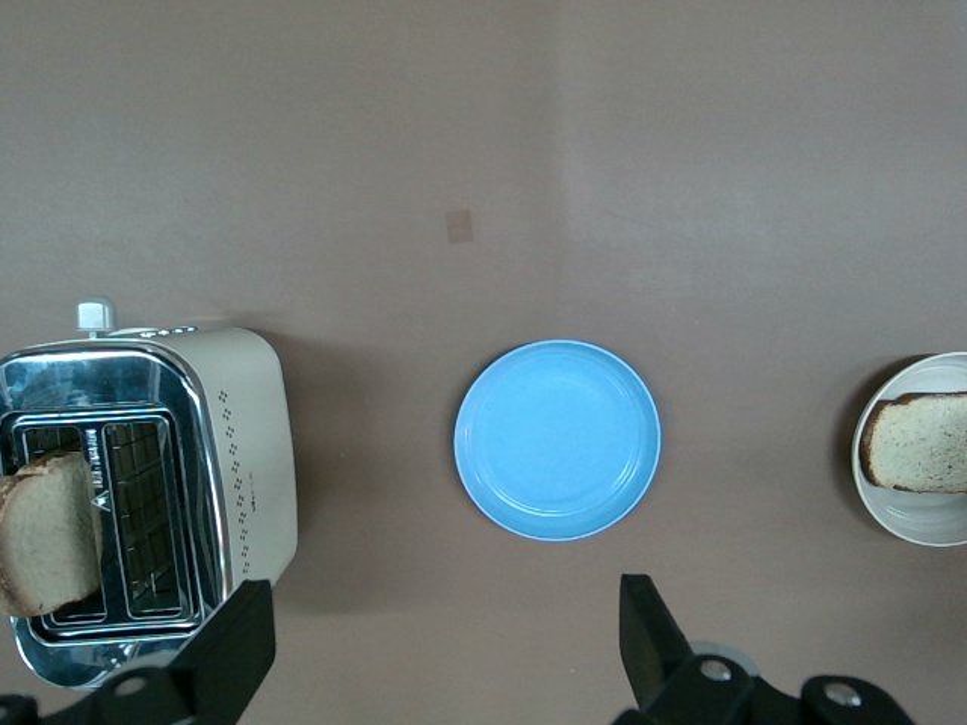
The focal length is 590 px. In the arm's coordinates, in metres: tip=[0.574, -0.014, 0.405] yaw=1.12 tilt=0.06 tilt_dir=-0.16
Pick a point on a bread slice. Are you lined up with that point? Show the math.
Bread slice: at (49, 517)
Going straight down, the gripper lands at: (470, 372)
Gap right in the image ≈ -0.276 m
Gap up in the image ≈ -0.059 m
Image right, in the arm's axes = (cos(yaw), sin(yaw)) = (cos(1.12), sin(1.12)) = (0.436, 0.900)
Image up, in the arm's axes = (-sin(yaw), cos(yaw)) = (-0.900, 0.436)
Move = gap right * image right + gap up * image up = -0.276 * (0.436, 0.900) + (-0.059) * (-0.900, 0.436) = (-0.067, -0.274) m
Goal = tip + move = (0.574, -0.014) + (-0.067, -0.274) = (0.507, -0.288) m
Length of the move = sqrt((-0.067)^2 + (-0.274)^2) = 0.282 m
Lined up (within 0.02 m)? 0.282 >= 0.02, so no
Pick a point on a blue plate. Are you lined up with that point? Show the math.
Blue plate: at (559, 429)
Going straight down, the gripper lands at: (470, 372)
Gap right in the image ≈ 0.086 m
Gap up in the image ≈ -0.057 m
Image right, in the arm's axes = (cos(yaw), sin(yaw)) = (cos(1.12), sin(1.12)) = (0.436, 0.900)
Image up, in the arm's axes = (-sin(yaw), cos(yaw)) = (-0.900, 0.436)
Move = gap right * image right + gap up * image up = 0.086 * (0.436, 0.900) + (-0.057) * (-0.900, 0.436) = (0.089, 0.053) m
Goal = tip + move = (0.574, -0.014) + (0.089, 0.053) = (0.663, 0.039) m
Length of the move = sqrt(0.089^2 + 0.053^2) = 0.104 m
Lined up (within 0.02 m)? 0.104 >= 0.02, so no
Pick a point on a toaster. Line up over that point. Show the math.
Toaster: at (176, 414)
Going straight down, the gripper lands at: (470, 372)
Gap right in the image ≈ -0.194 m
Gap up in the image ≈ 0.005 m, after correcting for the viewing angle (in raw pixels, the point is below the landing spot)
Image right, in the arm's axes = (cos(yaw), sin(yaw)) = (cos(1.12), sin(1.12)) = (0.436, 0.900)
Image up, in the arm's axes = (-sin(yaw), cos(yaw)) = (-0.900, 0.436)
Move = gap right * image right + gap up * image up = -0.194 * (0.436, 0.900) + 0.005 * (-0.900, 0.436) = (-0.089, -0.172) m
Goal = tip + move = (0.574, -0.014) + (-0.089, -0.172) = (0.485, -0.186) m
Length of the move = sqrt((-0.089)^2 + (-0.172)^2) = 0.194 m
Lined up before the move (within 0.02 m)? 0.194 >= 0.02, so no
